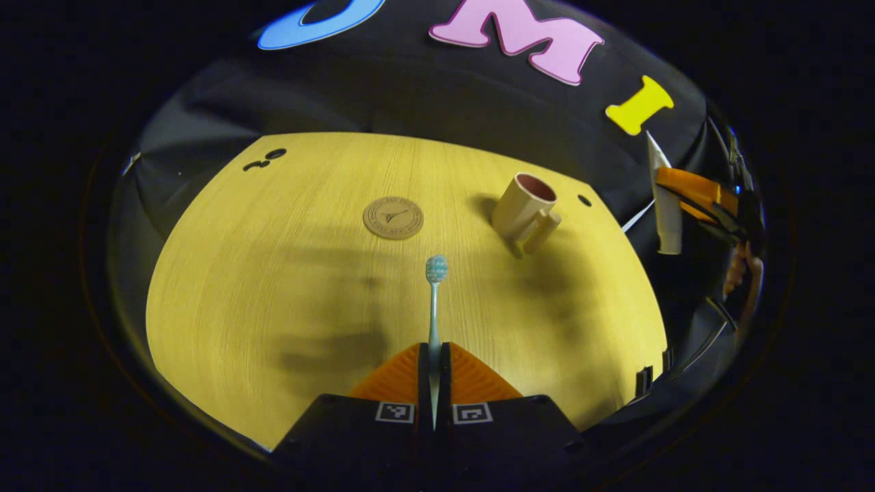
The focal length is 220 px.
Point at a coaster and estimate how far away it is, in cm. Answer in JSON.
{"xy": [393, 214], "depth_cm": 31.8}
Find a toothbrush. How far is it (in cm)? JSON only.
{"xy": [435, 265], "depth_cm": 16.6}
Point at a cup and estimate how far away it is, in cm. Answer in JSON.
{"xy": [523, 219], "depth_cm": 30.7}
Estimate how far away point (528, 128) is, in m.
0.446
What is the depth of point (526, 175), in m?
0.317
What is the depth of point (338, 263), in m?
0.247
